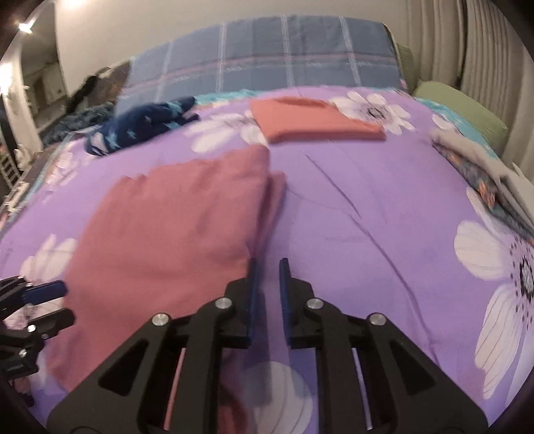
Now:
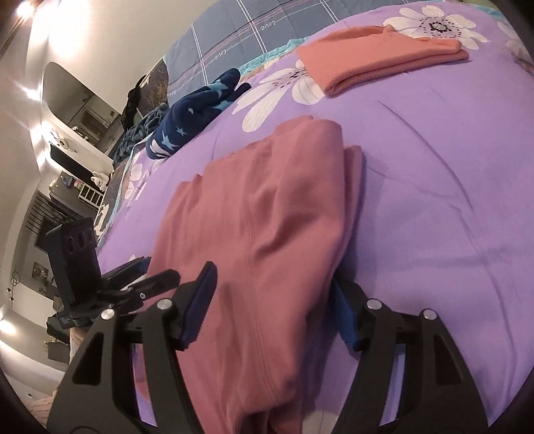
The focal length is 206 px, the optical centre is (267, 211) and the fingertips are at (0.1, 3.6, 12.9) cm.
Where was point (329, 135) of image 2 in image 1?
[267, 159]
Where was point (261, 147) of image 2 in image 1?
[210, 163]
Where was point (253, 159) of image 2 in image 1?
[204, 169]
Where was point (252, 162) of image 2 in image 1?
[203, 171]
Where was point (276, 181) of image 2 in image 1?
[217, 189]
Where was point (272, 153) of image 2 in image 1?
[221, 168]
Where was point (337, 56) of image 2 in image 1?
[283, 116]
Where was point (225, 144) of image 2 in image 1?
[173, 156]
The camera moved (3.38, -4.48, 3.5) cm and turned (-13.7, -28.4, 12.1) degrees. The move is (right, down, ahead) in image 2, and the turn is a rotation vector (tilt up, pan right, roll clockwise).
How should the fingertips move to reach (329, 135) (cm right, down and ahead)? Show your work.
Same point in image 1: (267, 159)
Lens distortion: too large to triangulate
Depth by eye ≈ 11.1 cm
Right of the camera ≈ 3.6 cm
Down from the camera ≈ -4.5 cm
Offset = (right, down, depth) − fingertips = (3.6, -4.5, 11.1) − (0.1, 3.6, 12.9) = (3.5, -8.1, -1.8) cm
Between the fingers? no
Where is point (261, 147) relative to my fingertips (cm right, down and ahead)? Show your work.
Same point in image 1: (210, 163)
Lens distortion: too large to triangulate
Depth by eye ≈ 16.6 cm
Right of the camera = (x − centre x) × depth ÷ focal length = (261 − 267) × 16.6 ÷ 206 = -0.5 cm
Down from the camera = (y − centre y) × depth ÷ focal length = (147 − 211) × 16.6 ÷ 206 = -5.2 cm
Offset = (right, down, depth) − fingertips = (-0.5, -5.2, 16.6) − (0.1, 3.6, 12.9) = (-0.6, -8.8, 3.7) cm
Between the fingers? no
